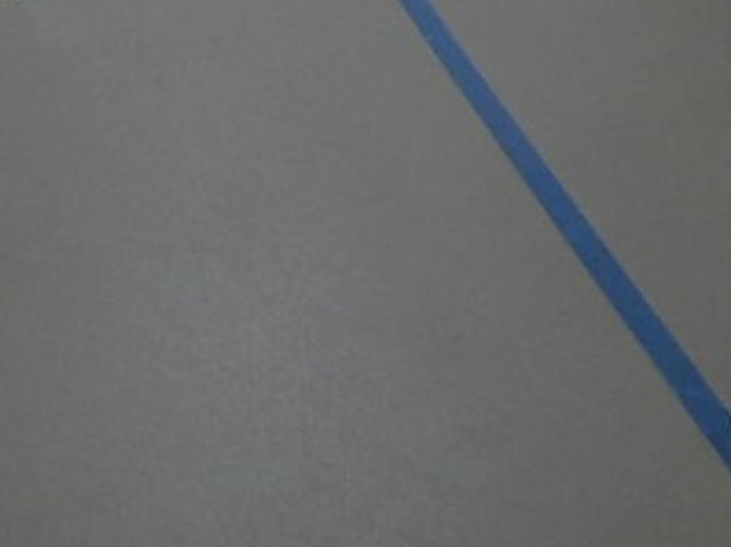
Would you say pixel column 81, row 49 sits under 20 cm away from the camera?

nope

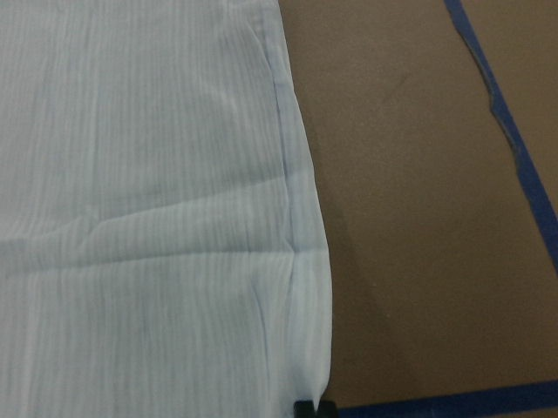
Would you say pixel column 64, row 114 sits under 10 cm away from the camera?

nope

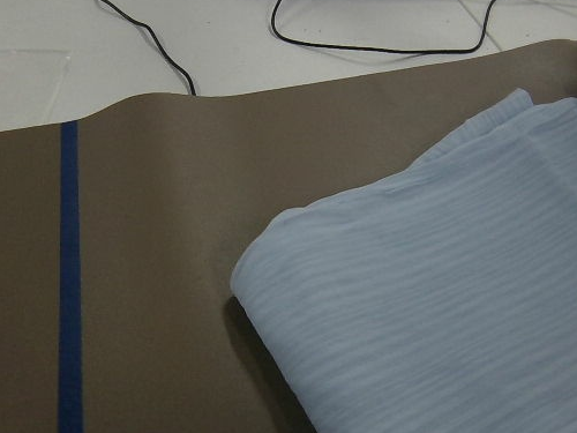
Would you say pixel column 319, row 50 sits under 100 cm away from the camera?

yep

